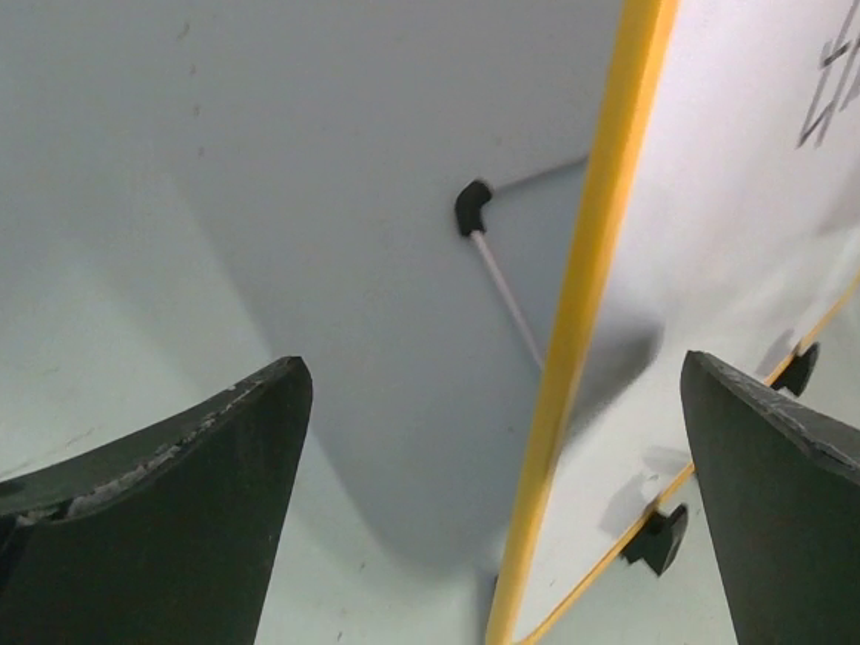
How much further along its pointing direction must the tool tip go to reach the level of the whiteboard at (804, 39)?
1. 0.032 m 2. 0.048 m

2

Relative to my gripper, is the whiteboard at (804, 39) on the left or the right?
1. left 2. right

2

